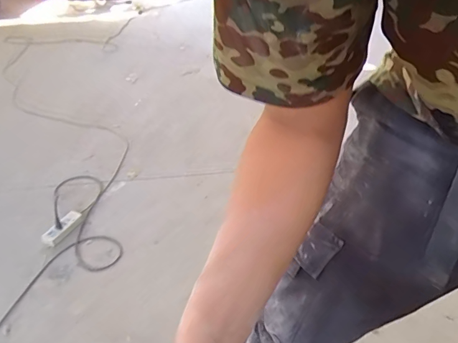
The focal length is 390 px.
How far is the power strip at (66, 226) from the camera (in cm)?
139.6
